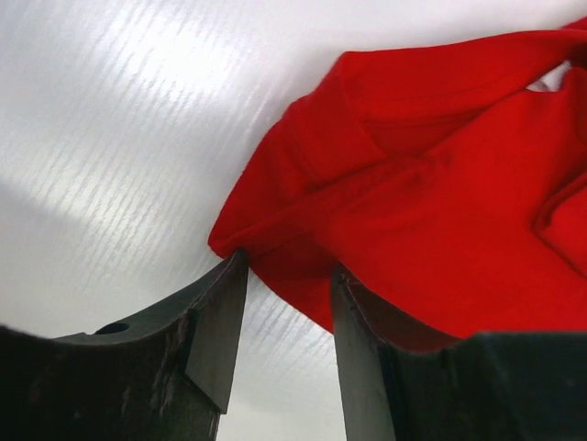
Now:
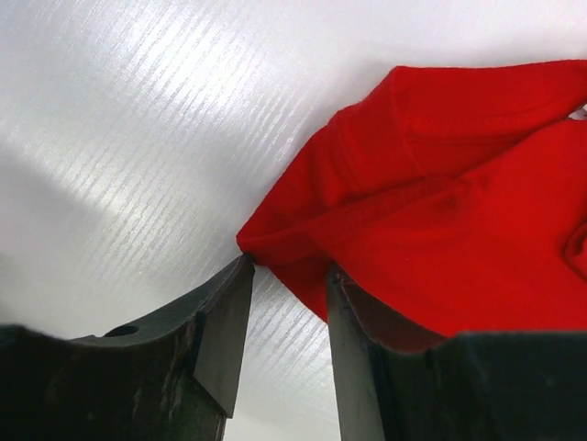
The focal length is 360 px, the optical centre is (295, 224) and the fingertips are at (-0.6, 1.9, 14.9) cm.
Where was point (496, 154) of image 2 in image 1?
[453, 133]
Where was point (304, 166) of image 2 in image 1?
[264, 162]
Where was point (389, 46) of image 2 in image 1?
[339, 31]
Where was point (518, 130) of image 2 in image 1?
[476, 105]
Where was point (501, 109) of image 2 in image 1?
[454, 87]
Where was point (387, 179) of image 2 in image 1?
[344, 165]
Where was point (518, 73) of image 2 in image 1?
[471, 49]
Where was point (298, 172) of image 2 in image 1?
[258, 168]
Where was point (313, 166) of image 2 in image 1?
[272, 161]
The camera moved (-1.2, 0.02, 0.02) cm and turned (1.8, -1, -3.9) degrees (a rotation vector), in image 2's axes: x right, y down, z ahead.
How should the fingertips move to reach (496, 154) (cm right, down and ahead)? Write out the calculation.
Same point in image 1: (453, 133)
Lens distortion: small
Corrected for the turn = (453, 133) rotated by (-1.8, 1, 3.9) degrees = (465, 155)
Disparity in x = 465 - 496 = -31 px
Pixels from centre = 465 - 295 = 170 px
Depth = (focal length · move right - pixels from centre · move ahead) / disparity = (360 · (-1.2) - 170 · 0.02) / (-31) = (-432 - 3.4) / (-31) = -435.4 / (-31) = 14.0 cm
Right of the camera = (x - centre x) · depth / focal length = (496 - 295) · 14.0 / 360 = 7.8 cm
Down from the camera = (y - centre y) · depth / focal length = (154 - 224) · 14.0 / 360 = -2.7 cm
From the fingertips = (right, down, depth) - fingertips = (7.8, -2.7, 14.0) - (-0.6, 1.9, 14.9) = (8.4, -4.6, -0.9) cm
Would closing now pinch that exact spot? no
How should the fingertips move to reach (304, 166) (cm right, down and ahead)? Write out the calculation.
Same point in image 1: (264, 162)
Lens distortion: small
Corrected for the turn = (264, 162) rotated by (-1.8, 1, 3.9) degrees = (274, 172)
Disparity in x = 274 - 304 = -30 px
Pixels from centre = 274 - 295 = -21 px
Depth = (focal length · move right - pixels from centre · move ahead) / disparity = (360 · (-1.2) - (-21) · 0.02) / (-30) = (-432 - (-0.42)) / (-30) = -431.58 / (-30) = 14.4 cm
Right of the camera = (x - centre x) · depth / focal length = (304 - 295) · 14.4 / 360 = 0.4 cm
Down from the camera = (y - centre y) · depth / focal length = (166 - 224) · 14.4 / 360 = -2.3 cm
From the fingertips = (right, down, depth) - fingertips = (0.4, -2.3, 14.4) - (-0.6, 1.9, 14.9) = (1.0, -4.2, -0.5) cm
Would closing now pinch that exact spot? no
